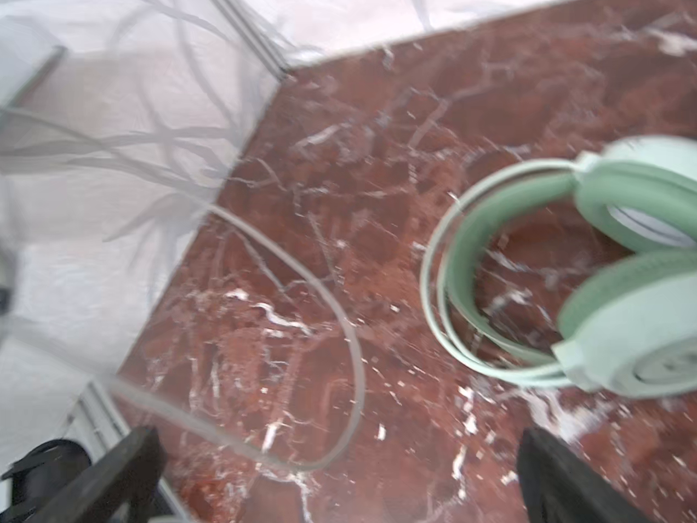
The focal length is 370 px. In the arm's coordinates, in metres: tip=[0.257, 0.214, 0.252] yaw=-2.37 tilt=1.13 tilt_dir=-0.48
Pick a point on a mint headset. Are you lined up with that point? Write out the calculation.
Mint headset: at (670, 323)
Where the gripper would land, going straight down: (525, 468)
Offset right in the image ≈ 0.103 m
Offset up in the image ≈ 0.056 m
Image right, in the arm's axes = (cos(yaw), sin(yaw)) = (cos(-2.37), sin(-2.37)) = (-0.717, -0.697)
Image up, in the arm's axes = (-sin(yaw), cos(yaw)) = (0.697, -0.717)
Move = offset right × image right + offset up × image up = 0.103 × (-0.717, -0.697) + 0.056 × (0.697, -0.717) = (-0.035, -0.112) m
Target = tip + move = (0.257, 0.214) + (-0.035, -0.112) = (0.222, 0.102) m
Length of the move = √((-0.035)² + (-0.112)²) = 0.117 m
Lined up (within 0.02 m)? 0.117 ≥ 0.02, so no
